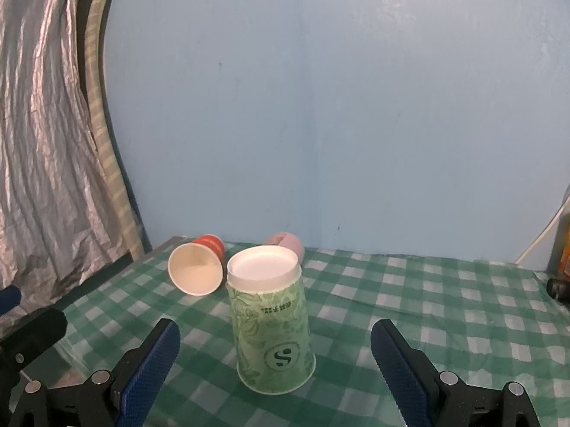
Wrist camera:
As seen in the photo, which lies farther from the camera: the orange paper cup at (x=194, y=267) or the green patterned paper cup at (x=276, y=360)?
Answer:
The orange paper cup
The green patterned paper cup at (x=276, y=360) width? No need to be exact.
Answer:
65 millimetres
